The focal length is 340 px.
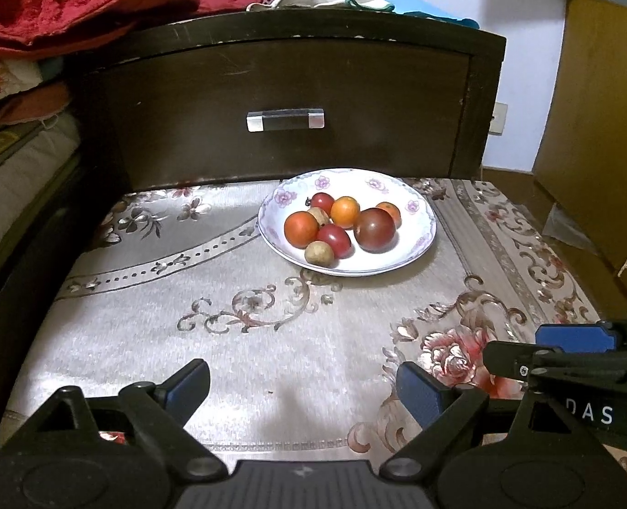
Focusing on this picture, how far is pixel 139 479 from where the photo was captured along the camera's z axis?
4.7cm

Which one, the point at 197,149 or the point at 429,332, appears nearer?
the point at 429,332

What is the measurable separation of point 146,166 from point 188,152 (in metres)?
0.065

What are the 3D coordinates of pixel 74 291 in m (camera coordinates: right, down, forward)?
(-0.255, 0.034, 0.297)

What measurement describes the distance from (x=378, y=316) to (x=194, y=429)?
173 mm

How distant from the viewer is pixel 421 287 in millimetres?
305

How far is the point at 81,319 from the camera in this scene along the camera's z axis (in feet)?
0.886

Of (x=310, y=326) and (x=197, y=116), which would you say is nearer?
(x=310, y=326)

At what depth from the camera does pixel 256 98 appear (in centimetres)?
36.4

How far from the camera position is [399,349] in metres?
0.256

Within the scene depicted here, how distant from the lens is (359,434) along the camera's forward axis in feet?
0.668

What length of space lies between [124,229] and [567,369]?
43.8 centimetres

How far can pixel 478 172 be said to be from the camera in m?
0.440

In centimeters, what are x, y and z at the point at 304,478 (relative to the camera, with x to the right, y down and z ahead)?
(-0.1, 4.1, 5.3)

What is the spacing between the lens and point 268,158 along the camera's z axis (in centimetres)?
41.9

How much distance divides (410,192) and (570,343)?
25.2 centimetres

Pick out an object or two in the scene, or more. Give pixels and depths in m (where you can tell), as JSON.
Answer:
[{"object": "white floral plate", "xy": [418, 207], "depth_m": 0.354}, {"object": "clear handle", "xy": [284, 120]}, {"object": "dark red tomato", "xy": [375, 229], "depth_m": 0.313}]

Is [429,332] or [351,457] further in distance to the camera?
[429,332]
